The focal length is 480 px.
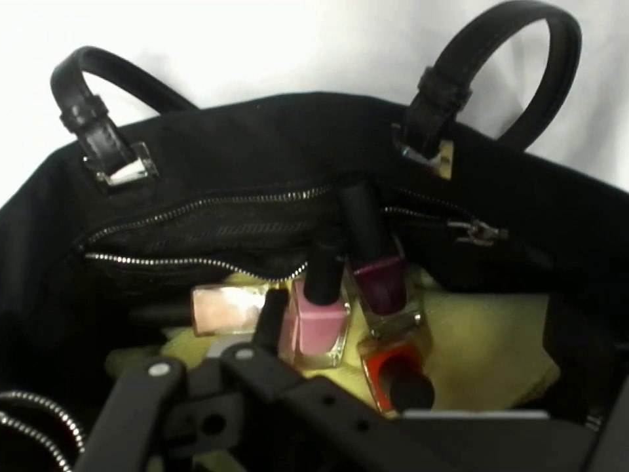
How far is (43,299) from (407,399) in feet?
0.52

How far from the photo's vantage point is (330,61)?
0.25 meters

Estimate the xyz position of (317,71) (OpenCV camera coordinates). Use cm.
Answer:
(0.2, -8.7, 25.6)

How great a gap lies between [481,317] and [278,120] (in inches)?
5.17

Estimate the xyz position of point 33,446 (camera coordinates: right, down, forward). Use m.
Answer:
(-0.100, 0.075, 0.174)

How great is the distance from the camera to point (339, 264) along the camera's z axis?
219 millimetres

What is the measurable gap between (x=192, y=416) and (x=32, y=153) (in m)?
0.25

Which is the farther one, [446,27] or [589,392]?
[446,27]

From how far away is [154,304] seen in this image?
260mm

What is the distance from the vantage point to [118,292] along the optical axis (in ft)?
0.81

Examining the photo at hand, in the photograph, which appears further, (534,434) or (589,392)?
(589,392)

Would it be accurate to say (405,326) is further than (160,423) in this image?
Yes

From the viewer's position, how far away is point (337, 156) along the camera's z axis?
20.3 cm

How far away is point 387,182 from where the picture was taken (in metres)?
0.21

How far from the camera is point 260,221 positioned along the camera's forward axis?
227mm

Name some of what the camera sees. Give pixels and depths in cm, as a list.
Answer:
- plum bottle [379, 288]: 22.2 cm
- peach bottle [225, 312]: 25.2 cm
- red bottle [386, 362]: 21.9 cm

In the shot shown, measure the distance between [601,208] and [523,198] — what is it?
2.5cm

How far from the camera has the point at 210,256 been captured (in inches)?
9.18
